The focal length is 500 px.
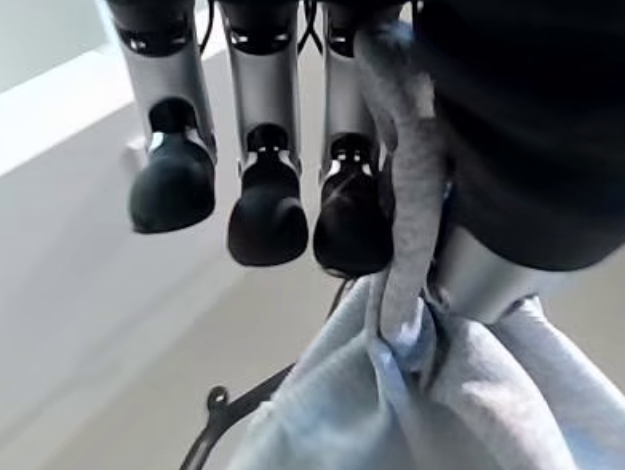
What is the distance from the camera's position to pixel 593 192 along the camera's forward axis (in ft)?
0.218

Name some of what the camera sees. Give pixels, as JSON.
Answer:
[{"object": "cloth", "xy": [456, 456]}]

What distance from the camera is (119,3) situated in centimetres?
9.5

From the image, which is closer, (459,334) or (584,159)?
(584,159)

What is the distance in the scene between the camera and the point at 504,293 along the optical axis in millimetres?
97

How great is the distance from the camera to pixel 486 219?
0.268 ft

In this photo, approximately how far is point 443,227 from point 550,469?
56 mm

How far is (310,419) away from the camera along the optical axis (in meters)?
0.122

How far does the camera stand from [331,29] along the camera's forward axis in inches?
4.11

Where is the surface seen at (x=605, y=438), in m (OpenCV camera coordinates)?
(0.071, 0.050, 0.126)

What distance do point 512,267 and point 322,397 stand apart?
5.8 centimetres

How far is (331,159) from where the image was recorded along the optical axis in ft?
0.422

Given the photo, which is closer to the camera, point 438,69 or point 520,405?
point 438,69

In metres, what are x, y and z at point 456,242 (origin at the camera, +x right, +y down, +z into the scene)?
(0.027, 0.001, 0.095)

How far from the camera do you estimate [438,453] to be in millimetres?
116

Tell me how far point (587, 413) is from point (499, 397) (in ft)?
0.106

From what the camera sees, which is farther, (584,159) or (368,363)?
(368,363)

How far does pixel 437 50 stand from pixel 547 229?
0.102ft
